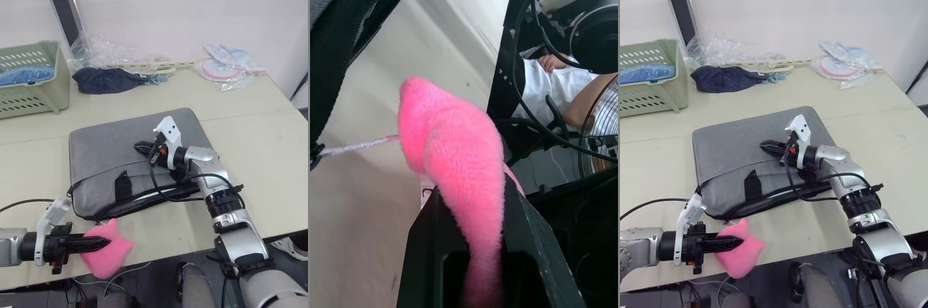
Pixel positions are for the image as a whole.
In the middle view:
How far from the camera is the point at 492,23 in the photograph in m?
0.416

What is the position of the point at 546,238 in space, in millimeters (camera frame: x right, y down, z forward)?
(20, 21, 63)

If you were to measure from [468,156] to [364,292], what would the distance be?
0.098 m

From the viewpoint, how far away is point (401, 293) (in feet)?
0.172

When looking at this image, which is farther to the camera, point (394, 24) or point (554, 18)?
point (554, 18)

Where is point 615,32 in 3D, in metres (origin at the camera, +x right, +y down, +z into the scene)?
(0.146, -0.118, 0.248)

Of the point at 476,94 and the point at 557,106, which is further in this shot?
the point at 557,106

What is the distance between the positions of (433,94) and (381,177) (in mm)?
83

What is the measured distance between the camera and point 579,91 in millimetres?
1154

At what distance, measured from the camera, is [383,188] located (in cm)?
14.3

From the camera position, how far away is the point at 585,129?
3.701 ft

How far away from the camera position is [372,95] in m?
0.161

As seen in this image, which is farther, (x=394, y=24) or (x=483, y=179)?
(x=394, y=24)

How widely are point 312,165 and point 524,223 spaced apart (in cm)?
9.3

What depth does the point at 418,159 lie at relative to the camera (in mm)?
71

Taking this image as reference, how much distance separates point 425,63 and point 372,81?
0.074 m

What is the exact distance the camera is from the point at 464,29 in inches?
12.45
